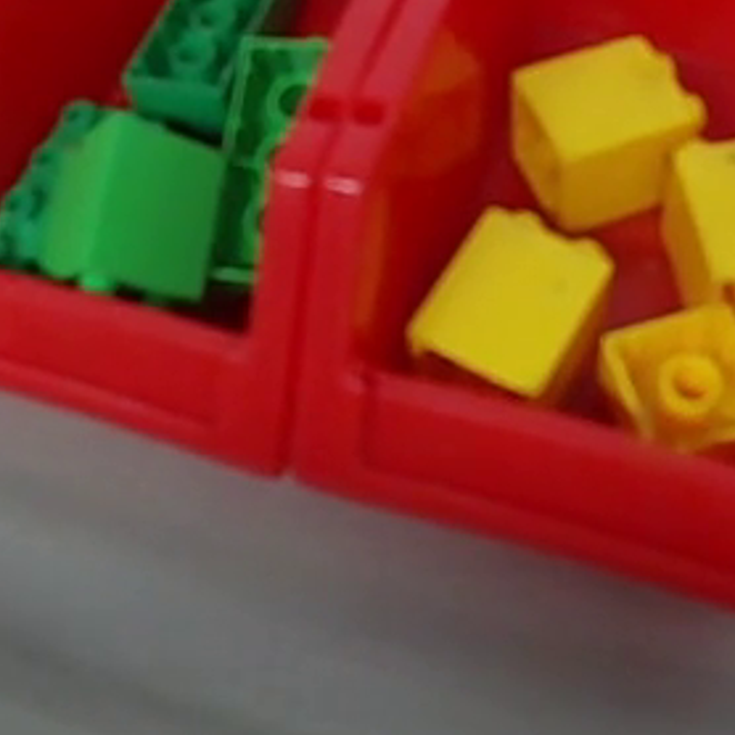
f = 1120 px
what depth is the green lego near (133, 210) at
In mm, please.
254 mm

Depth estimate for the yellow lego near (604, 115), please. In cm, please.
25.8 cm

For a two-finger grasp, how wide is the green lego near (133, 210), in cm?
4.0 cm

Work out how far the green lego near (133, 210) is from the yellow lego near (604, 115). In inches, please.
4.5 in

